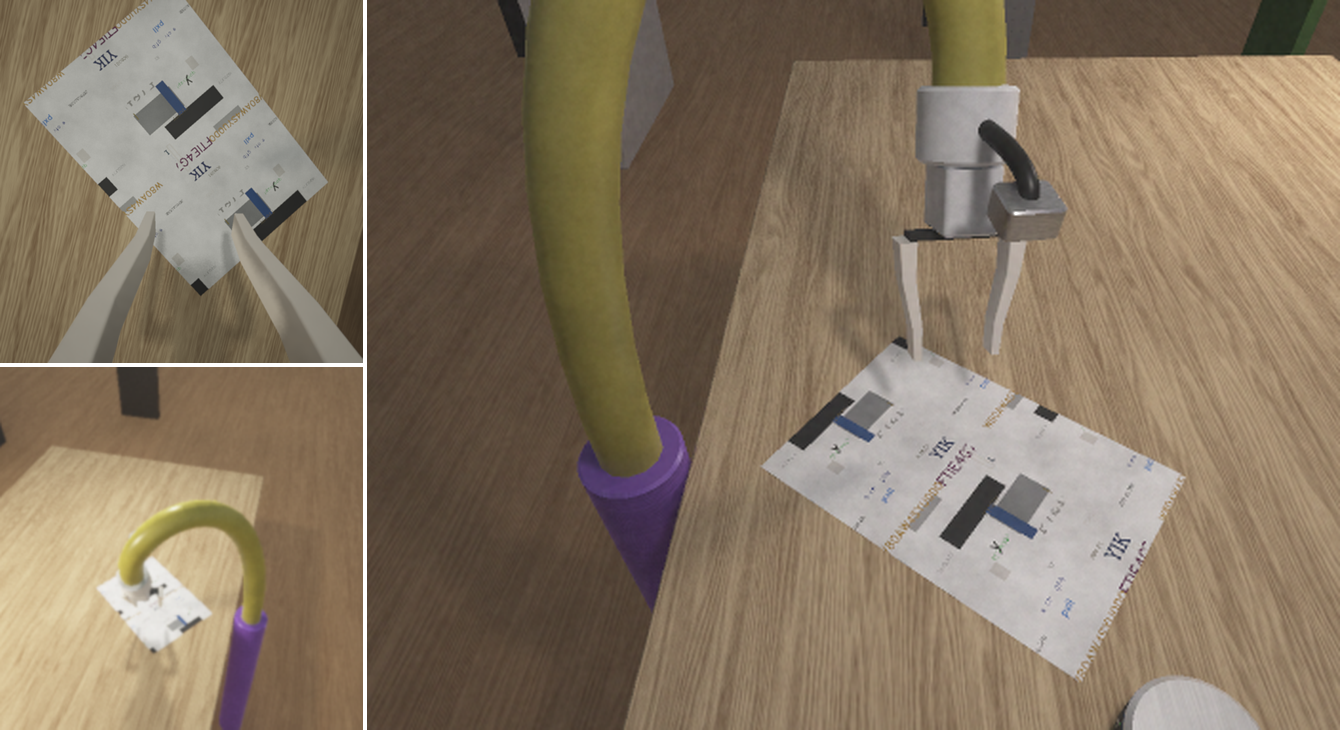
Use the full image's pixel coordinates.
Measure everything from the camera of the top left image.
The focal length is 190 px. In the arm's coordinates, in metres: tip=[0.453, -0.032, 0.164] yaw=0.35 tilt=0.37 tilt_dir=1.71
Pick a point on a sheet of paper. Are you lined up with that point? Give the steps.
Sheet of paper: pixel (177, 137)
Where the gripper would land: (185, 206)
Gap right in the image: about -0.011 m
Gap up in the image: about 0.081 m
Image right, in the arm's axes = (cos(yaw), sin(yaw)) = (cos(0.35), sin(0.35)) = (0.939, 0.343)
Image up, in the arm's axes = (-sin(yaw), cos(yaw)) = (-0.343, 0.939)
Move = gap right * image right + gap up * image up = -0.011 * (0.939, 0.343) + 0.081 * (-0.343, 0.939) = (-0.038, 0.072) m
Goal = tip + move = (0.453, -0.032) + (-0.038, 0.072) = (0.415, 0.040) m
Length of the move = sqrt((-0.038)^2 + 0.072^2) = 0.081 m
Lined up (within 0.02 m)? 0.081 >= 0.02, so no
